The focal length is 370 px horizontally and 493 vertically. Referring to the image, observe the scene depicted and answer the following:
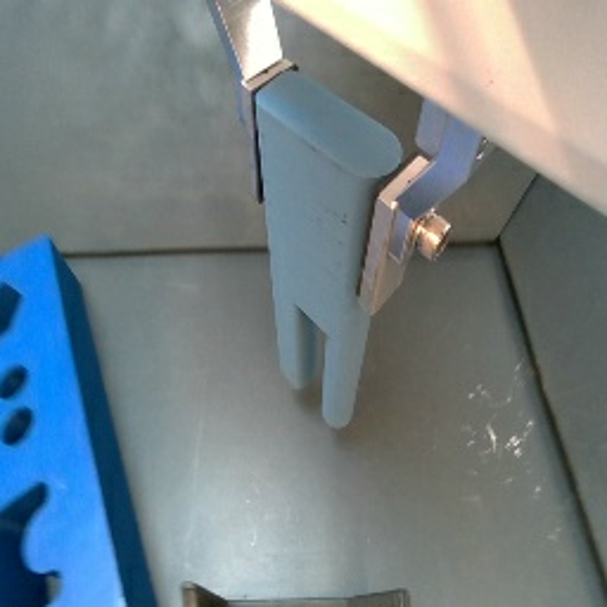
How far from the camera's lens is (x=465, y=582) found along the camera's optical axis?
22.0 cm

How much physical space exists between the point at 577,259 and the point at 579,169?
255mm

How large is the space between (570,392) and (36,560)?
1.078 feet

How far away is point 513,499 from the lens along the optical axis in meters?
0.239

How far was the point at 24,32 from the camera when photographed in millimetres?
311

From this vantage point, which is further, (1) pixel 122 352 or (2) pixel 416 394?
(1) pixel 122 352

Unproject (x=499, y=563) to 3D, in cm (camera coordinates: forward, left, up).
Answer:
(22.4, -12.3, -11.7)

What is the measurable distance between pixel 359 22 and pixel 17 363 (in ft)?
0.885

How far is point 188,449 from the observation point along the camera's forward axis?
0.265 m

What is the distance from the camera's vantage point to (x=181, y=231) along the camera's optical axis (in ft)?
1.101

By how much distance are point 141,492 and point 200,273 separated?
0.472 ft

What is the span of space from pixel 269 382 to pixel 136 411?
0.101 m

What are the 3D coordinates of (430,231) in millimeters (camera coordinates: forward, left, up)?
(103, -37, 16)

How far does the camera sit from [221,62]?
307mm

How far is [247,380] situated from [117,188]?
0.179 m

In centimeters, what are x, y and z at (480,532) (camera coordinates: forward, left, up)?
(23.1, -11.6, -10.7)

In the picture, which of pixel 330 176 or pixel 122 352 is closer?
pixel 330 176

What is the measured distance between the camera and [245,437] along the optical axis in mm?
267

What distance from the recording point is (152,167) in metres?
0.326

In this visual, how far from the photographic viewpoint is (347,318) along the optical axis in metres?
0.156

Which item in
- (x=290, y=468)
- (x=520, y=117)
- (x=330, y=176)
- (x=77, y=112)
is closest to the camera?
(x=520, y=117)

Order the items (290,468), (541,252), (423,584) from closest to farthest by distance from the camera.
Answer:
(423,584) → (290,468) → (541,252)

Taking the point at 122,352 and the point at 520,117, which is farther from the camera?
the point at 122,352
